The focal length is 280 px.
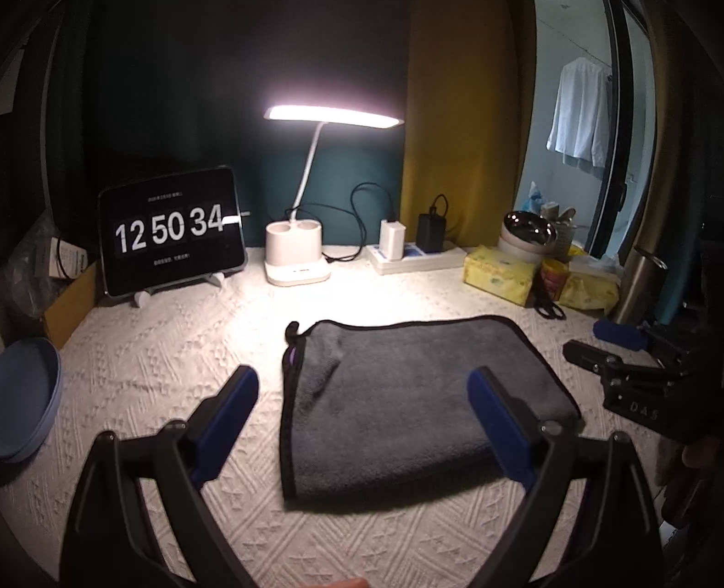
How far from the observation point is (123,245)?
0.31 metres

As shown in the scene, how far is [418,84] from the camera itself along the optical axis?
38.3 cm

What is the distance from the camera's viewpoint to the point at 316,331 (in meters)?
0.30

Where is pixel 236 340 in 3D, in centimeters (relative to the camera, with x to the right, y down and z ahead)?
(-14.7, 5.4, 30.3)

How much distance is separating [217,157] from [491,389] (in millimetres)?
500

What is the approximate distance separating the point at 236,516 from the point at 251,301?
28.4cm

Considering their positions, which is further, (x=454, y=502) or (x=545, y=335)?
(x=545, y=335)

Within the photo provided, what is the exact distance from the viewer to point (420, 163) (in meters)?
0.48

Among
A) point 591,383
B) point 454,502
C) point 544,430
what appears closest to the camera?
point 544,430

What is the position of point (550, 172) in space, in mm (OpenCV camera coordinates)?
(1692, -1089, 1927)

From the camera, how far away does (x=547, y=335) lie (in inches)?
13.82

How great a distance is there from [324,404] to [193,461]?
18.1cm

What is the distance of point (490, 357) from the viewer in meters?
0.30

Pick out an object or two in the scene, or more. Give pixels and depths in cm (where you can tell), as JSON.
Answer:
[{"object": "power strip", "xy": [417, 258], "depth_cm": 48.4}, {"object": "blue dish", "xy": [23, 400]}, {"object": "white textured tablecloth", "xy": [178, 354], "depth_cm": 26.5}, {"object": "lit desk lamp", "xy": [296, 261], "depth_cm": 44.7}, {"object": "tablet clock", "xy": [171, 231], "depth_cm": 35.9}, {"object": "grey towel", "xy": [408, 391], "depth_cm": 25.5}]

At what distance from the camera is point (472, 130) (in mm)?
423

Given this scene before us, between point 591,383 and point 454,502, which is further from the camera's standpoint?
point 591,383

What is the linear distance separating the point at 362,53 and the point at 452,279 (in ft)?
1.38

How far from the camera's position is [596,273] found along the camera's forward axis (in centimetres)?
37.9
